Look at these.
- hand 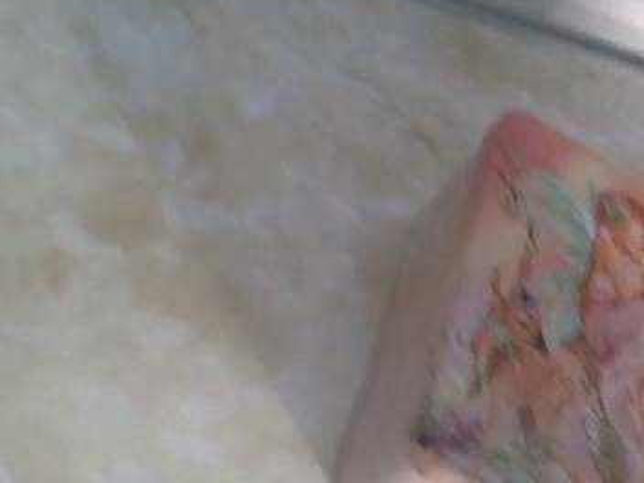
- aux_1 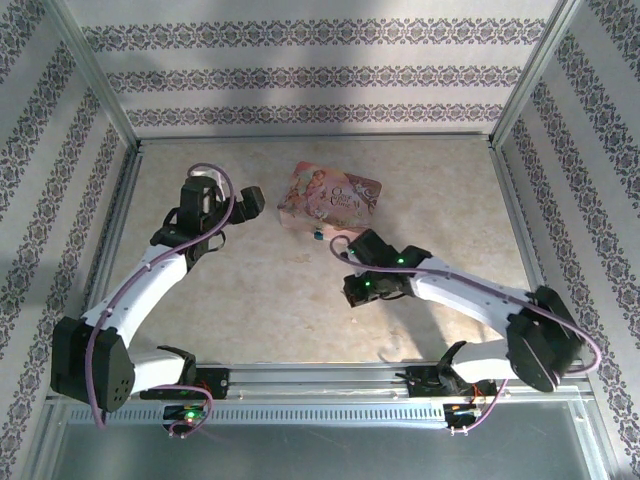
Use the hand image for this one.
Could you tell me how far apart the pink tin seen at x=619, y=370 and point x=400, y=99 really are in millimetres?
217
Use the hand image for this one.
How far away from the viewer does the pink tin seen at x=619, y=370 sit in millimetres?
276
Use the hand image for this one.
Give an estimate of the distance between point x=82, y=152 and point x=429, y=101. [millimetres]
206
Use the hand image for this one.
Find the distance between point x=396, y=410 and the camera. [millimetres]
261
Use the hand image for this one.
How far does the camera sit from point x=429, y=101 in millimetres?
439
